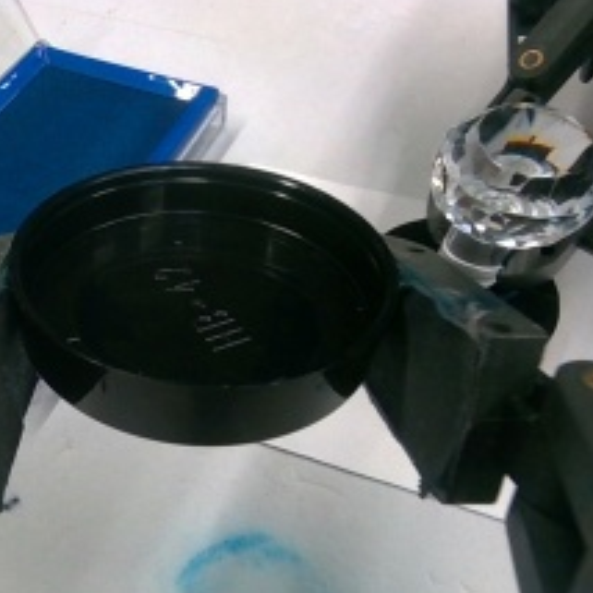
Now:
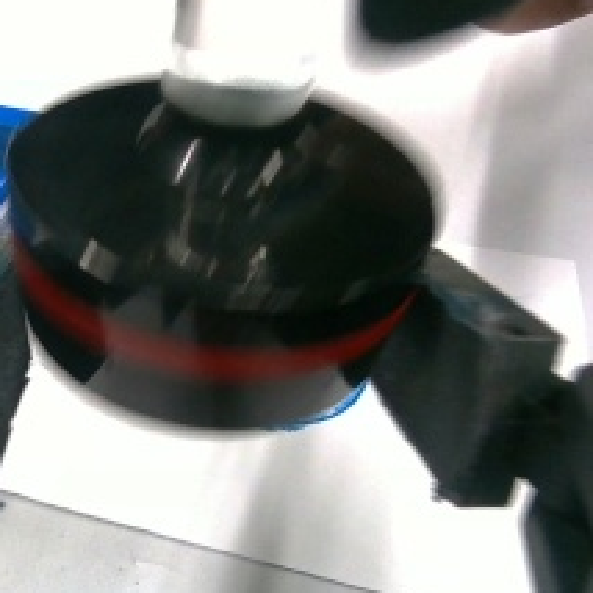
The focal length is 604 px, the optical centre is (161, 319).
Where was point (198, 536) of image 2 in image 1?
[355, 465]
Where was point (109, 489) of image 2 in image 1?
hidden
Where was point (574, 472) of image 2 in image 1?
on the gripper
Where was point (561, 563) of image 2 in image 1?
on the gripper
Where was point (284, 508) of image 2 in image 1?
hidden
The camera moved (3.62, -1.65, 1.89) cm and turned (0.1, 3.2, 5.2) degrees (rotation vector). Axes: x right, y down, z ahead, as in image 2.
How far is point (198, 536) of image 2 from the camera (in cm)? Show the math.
In image 1: (355, 465)
Lens distortion: small
With the camera's turn undone = (355, 465) rotated by (-0.1, -3.2, -5.2) degrees = (331, 447)
Disparity in x = 331 - 198 = 133 px
Pixels from centre = 331 - 161 = 170 px
Depth = (focal length · move right - pixels from centre · move ahead) / disparity = (604 · 3.62 - 170 · 1.89) / 133 = (2186.48 - 321.3) / 133 = 1865.18 / 133 = 14.0 cm
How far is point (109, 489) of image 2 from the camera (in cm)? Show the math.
In image 1: hidden, so can't triangulate
Estimated depth ≈ 14.8 cm
